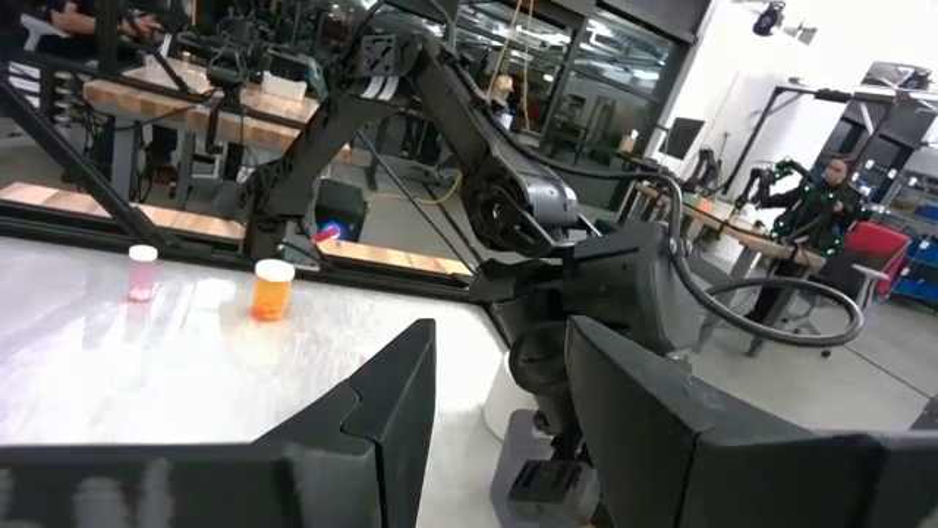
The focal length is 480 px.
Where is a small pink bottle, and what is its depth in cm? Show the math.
Pixel: (144, 254)
Opposite edges: (143, 245), (143, 301)
Size in pixels = 301 − 245 = 56 px
True size ≈ 6.5 cm
Distance from the camera = focal length × true size / size in pixels = 480 × 6.5 / 56 = 55.7 cm
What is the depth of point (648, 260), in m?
0.266
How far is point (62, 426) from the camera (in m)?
0.375
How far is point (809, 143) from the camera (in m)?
4.035
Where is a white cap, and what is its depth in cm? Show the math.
Pixel: (274, 270)
Opposite edges: (255, 271), (293, 271)
Size in pixels = 293 − 255 = 38 px
True size ≈ 4.4 cm
Distance from the camera = focal length × true size / size in pixels = 480 × 4.4 / 38 = 55.6 cm
